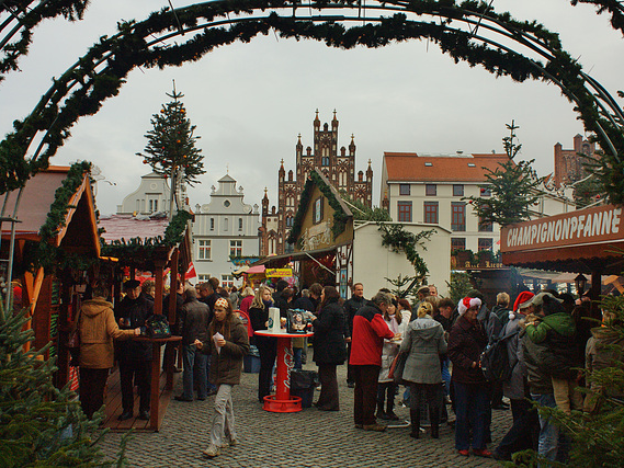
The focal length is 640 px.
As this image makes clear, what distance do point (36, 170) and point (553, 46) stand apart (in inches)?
175

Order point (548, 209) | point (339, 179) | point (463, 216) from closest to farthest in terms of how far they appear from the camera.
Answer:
1. point (548, 209)
2. point (463, 216)
3. point (339, 179)

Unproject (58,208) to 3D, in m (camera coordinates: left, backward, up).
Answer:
(2.23, -5.71, 0.22)

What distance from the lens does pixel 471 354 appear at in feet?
23.0

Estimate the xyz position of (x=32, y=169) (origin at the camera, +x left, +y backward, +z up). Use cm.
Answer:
(217, -505, 50)

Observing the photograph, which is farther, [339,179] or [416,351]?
[339,179]

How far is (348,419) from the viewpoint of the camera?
883cm

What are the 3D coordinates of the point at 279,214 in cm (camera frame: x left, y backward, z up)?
(388, -7616, 233)

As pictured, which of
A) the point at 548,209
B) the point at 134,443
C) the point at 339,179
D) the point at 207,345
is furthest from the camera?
the point at 339,179

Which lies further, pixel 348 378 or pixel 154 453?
pixel 348 378

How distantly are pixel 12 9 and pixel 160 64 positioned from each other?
1317 millimetres

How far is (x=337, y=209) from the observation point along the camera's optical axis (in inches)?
947

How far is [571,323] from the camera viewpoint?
602cm

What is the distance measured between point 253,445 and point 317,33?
4.52 m

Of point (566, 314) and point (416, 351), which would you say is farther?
point (416, 351)

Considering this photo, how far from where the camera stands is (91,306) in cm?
737

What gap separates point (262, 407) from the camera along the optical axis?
9.69 m

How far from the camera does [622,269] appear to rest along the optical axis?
9126 mm

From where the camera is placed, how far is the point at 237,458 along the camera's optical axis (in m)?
6.76

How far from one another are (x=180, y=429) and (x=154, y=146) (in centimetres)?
923

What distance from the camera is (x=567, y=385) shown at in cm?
597

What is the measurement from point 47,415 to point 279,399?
6211mm

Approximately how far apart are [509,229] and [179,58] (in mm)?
5999
